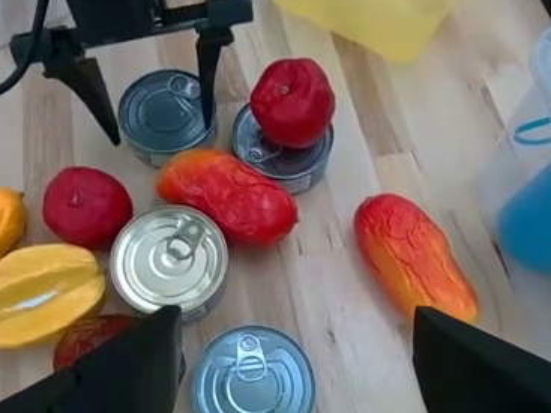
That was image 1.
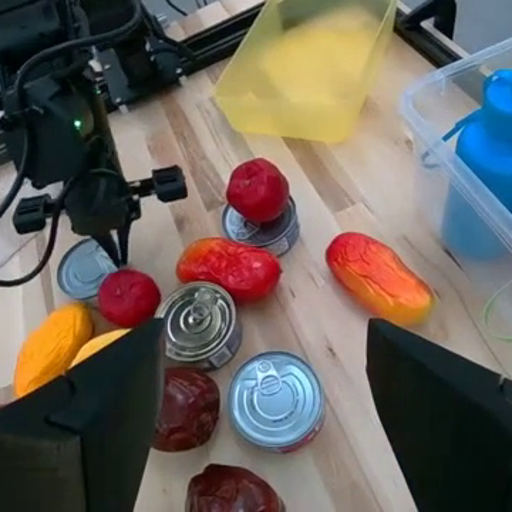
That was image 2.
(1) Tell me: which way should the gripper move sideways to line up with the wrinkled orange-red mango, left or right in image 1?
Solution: right
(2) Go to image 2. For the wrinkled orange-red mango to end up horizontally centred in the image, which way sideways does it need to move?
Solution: left
